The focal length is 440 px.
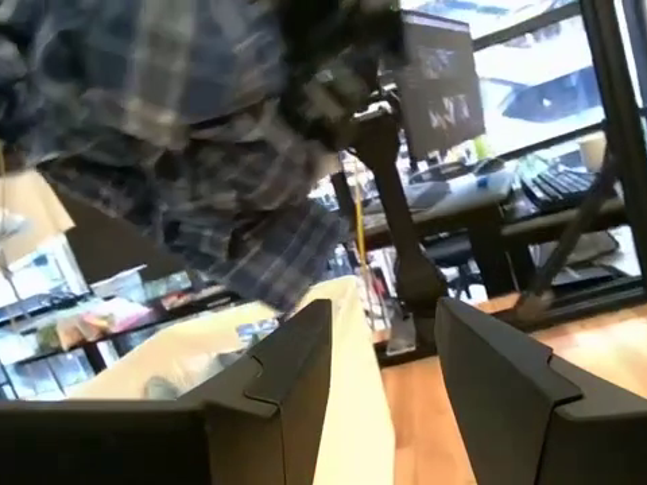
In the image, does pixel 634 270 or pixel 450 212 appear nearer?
pixel 634 270

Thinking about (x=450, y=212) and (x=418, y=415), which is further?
(x=450, y=212)

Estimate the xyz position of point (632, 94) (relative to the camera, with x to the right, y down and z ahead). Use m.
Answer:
(0.468, -0.223, 0.636)

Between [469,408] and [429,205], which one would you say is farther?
[429,205]

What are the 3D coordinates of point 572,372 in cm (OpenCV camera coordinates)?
(3.8, 2.0, 6.5)

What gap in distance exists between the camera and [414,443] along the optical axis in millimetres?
573

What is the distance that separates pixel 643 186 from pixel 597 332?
241mm

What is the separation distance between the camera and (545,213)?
111.0cm

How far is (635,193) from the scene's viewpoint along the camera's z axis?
671 mm

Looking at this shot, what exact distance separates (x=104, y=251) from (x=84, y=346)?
0.819 metres

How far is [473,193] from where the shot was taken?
1242 mm

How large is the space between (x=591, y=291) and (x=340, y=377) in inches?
23.77

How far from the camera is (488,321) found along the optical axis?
0.285 feet

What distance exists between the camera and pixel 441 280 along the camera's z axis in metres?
0.715

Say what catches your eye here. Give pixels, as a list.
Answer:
- shirt [163, 148]

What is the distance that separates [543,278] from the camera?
78.9 cm

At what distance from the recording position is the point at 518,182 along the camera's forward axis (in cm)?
136.0

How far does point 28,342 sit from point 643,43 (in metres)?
4.576
